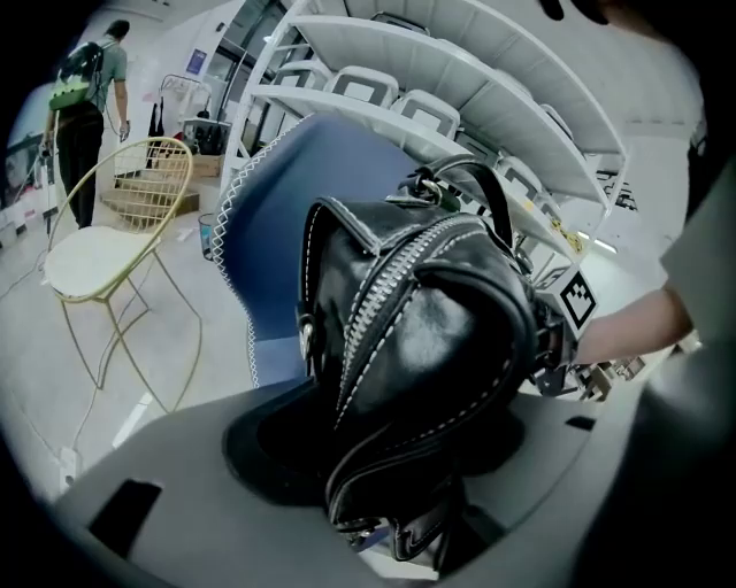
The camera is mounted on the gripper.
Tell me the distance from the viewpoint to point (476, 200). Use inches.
Point (476, 200) sits about 42.5 inches away.
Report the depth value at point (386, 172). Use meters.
About 0.271 meters from the camera.
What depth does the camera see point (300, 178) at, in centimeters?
It's about 17.9 centimeters away.
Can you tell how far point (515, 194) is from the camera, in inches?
Around 22.1 inches.
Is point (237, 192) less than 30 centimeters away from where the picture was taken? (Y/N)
Y.
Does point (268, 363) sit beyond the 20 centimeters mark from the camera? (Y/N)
Y.
